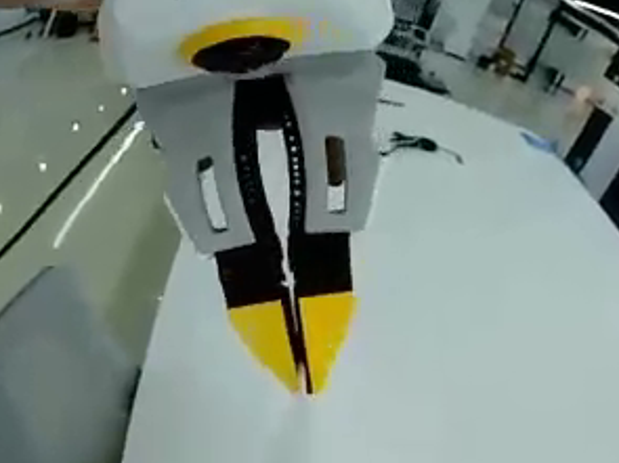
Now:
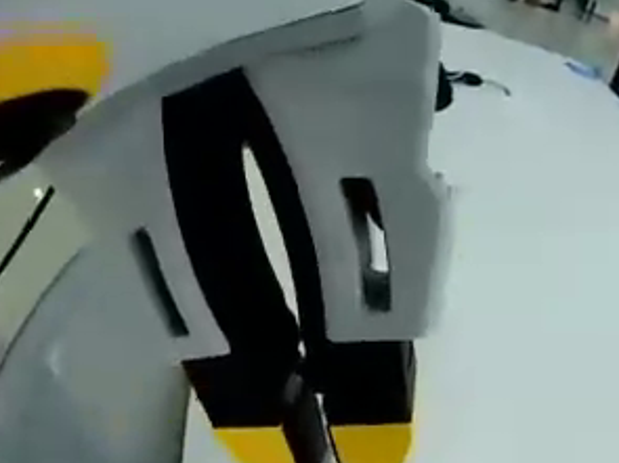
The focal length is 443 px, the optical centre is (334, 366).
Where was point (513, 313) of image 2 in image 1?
[440, 365]
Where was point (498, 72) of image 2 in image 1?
[453, 139]
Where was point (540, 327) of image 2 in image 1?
[465, 380]
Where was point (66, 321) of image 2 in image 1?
[27, 329]
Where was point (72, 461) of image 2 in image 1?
[18, 461]
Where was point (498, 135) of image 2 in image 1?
[445, 199]
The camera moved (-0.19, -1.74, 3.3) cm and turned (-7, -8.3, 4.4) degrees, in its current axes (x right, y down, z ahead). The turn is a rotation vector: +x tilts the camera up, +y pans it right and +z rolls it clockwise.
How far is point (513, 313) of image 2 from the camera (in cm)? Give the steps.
In image 1: (440, 365)
Lens distortion: too large to triangulate
Depth ≈ 51.0 cm
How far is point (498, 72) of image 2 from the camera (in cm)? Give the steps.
In image 1: (453, 139)
Lens distortion: too large to triangulate
Depth ≈ 97.2 cm
